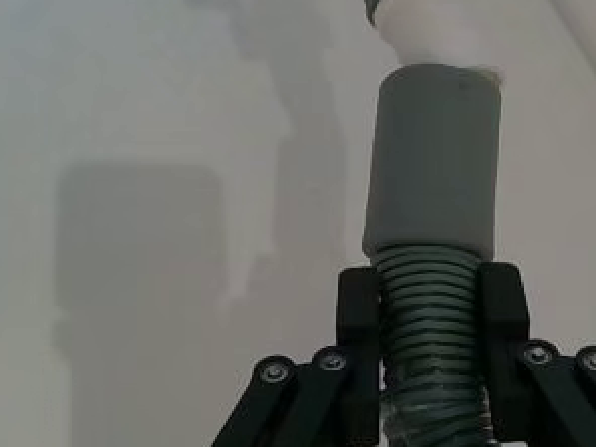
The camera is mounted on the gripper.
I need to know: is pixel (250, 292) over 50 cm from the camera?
No.
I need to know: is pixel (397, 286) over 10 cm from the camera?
Yes.
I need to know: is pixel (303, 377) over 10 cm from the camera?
Yes.
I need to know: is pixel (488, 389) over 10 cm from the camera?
Yes.
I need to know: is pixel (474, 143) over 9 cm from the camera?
Yes.
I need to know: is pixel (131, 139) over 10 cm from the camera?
Yes.
